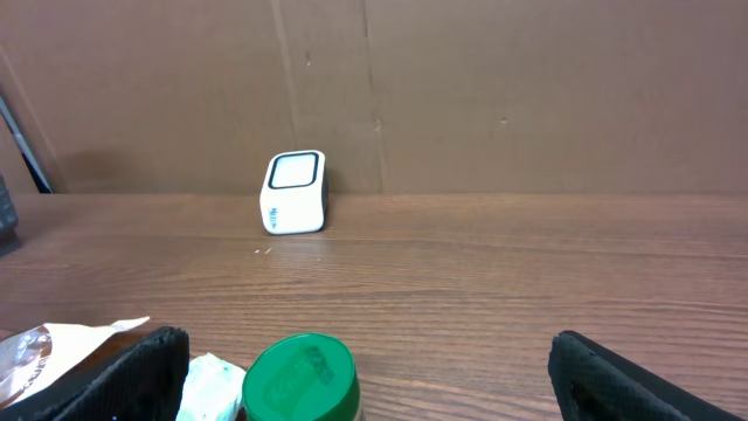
Question: Does the jar @ (299, 387) lie closer than 300 mm to the tips of the claw?
A: No
B: Yes
Answer: B

Question: How far is the packet @ (40, 352) laterally from where the fingertips are?
A: left 283 mm
B: right 283 mm
Answer: A

Question: Would the hand remain short of the packet @ (40, 352) following a 400 mm forward move along its axis?
A: Yes
B: No
Answer: B

Question: Looking at the wrist feed, should the fingers be moved up or down to point at the packet @ (40, 352)?
A: down
B: up
Answer: A

